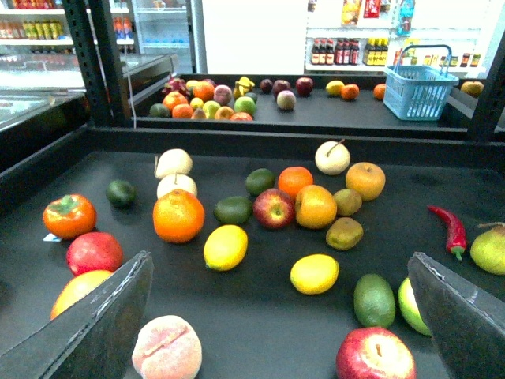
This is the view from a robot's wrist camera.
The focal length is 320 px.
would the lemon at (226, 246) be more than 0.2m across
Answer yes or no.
No.
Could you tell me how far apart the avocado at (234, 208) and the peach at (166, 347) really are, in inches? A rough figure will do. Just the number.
14
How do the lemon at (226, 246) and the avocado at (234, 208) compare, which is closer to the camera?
lemon
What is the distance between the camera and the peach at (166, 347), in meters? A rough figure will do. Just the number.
0.36
